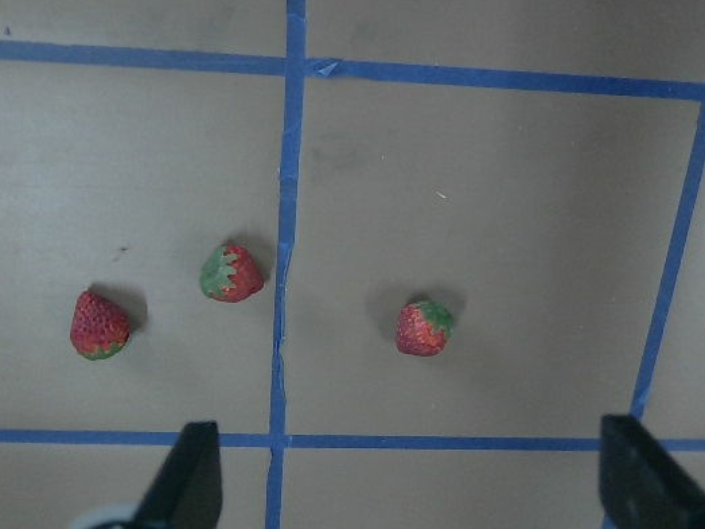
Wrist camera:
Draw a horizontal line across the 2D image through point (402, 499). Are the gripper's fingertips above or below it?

above

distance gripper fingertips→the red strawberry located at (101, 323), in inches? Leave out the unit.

10

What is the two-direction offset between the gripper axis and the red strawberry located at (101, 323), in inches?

left 6, down 1

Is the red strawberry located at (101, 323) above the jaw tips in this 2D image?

yes

